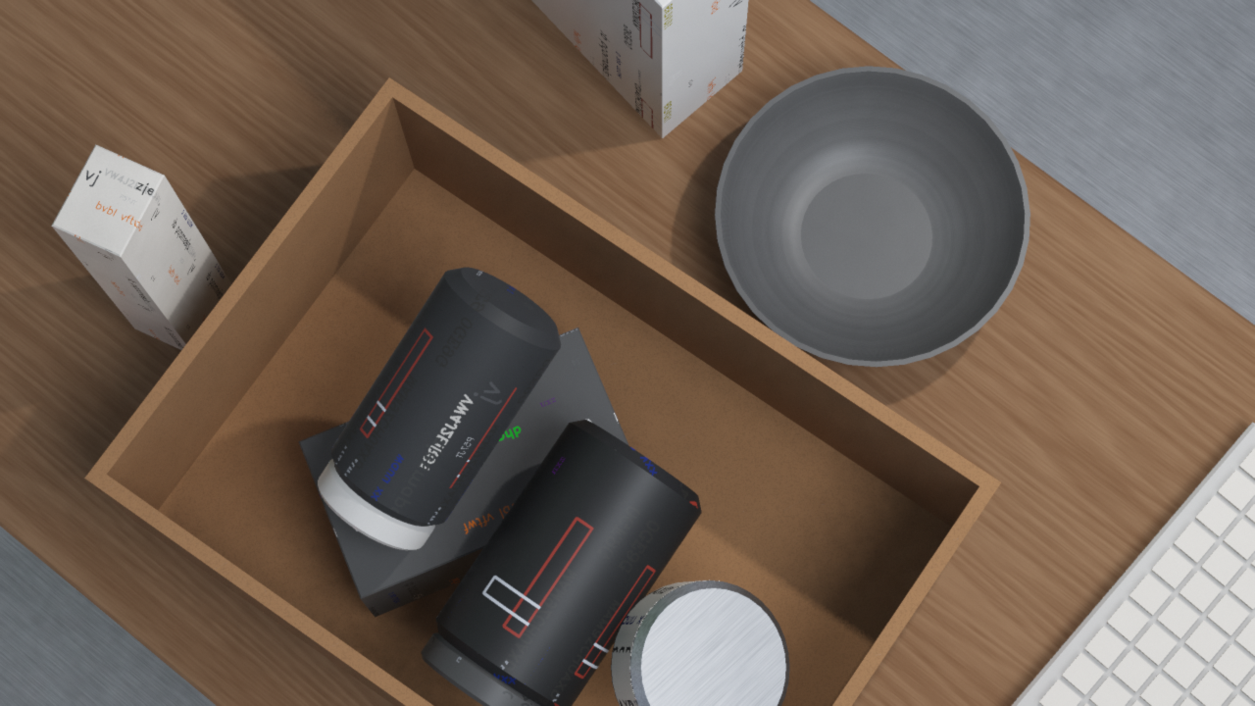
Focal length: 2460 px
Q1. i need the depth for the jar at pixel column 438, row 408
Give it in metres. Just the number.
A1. 1.2

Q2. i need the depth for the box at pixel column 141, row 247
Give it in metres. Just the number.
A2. 1.2

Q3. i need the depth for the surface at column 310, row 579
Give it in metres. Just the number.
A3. 1.3

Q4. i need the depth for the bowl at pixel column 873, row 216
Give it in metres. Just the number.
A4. 1.4

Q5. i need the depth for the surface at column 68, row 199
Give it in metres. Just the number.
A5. 1.2

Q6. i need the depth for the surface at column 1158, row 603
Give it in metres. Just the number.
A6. 1.3

